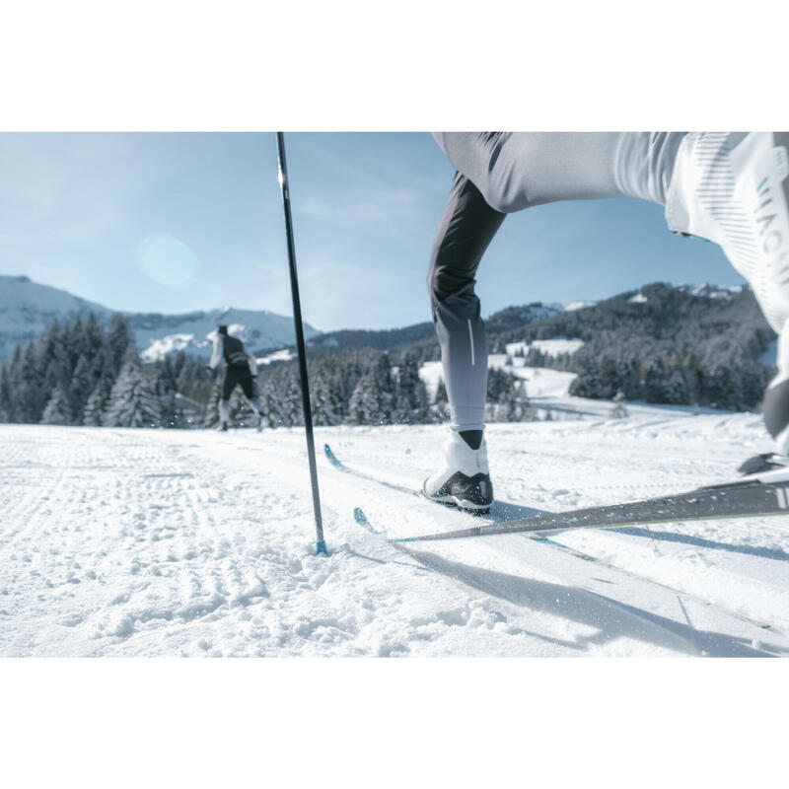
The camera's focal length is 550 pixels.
Estimate the distance that separates the white ski boot located at column 462, row 477 and the black pole shaft located at column 301, row 344. Measure in meters. Reply in plain English.
Answer: The direct distance between the white ski boot located at column 462, row 477 and the black pole shaft located at column 301, row 344 works out to 0.52 metres.
what is distance of the white ski boot located at column 462, row 477 to the camera
Measure in meters. Reply in plain English.
Answer: The estimated depth of the white ski boot located at column 462, row 477 from the camera is 1.31 metres.
